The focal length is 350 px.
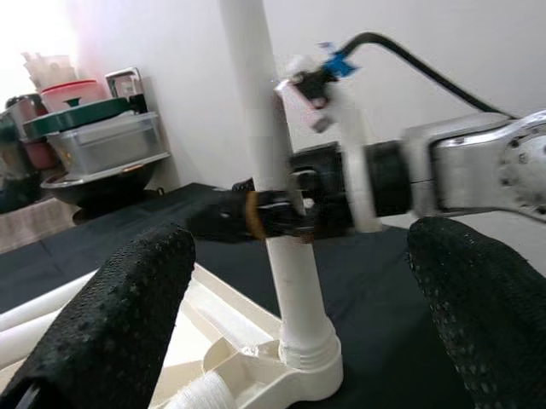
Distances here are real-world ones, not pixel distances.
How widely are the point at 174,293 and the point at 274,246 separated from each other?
17.8 cm

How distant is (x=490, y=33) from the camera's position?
1.220 ft

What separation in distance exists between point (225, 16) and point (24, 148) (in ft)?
3.801

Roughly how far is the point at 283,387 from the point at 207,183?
0.697 m

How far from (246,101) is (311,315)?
0.166 metres

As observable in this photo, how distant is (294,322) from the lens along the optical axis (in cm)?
26.8

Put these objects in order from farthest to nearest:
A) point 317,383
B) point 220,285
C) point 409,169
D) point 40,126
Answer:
1. point 40,126
2. point 220,285
3. point 317,383
4. point 409,169

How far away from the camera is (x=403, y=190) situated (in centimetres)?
19.5

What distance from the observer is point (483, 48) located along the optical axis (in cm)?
38.1

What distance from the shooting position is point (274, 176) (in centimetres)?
22.3

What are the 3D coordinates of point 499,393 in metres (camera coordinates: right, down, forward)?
(0.042, 0.036, 0.064)

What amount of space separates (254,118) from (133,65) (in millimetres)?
927

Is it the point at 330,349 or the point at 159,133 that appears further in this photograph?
the point at 159,133

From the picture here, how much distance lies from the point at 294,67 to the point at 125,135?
869 millimetres

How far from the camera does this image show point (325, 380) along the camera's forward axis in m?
0.269

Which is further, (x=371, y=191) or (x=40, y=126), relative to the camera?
(x=40, y=126)

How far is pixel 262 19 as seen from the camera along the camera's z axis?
0.690ft

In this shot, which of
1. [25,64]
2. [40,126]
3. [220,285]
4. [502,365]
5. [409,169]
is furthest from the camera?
[25,64]

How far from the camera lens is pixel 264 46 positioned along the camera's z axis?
21.1cm

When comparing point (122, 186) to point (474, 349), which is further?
point (122, 186)

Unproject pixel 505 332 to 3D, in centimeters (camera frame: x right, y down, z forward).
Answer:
(4.3, 2.4, 6.4)

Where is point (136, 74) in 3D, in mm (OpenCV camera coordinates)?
(-383, -354, 946)

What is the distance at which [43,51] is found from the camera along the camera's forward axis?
4.093 ft
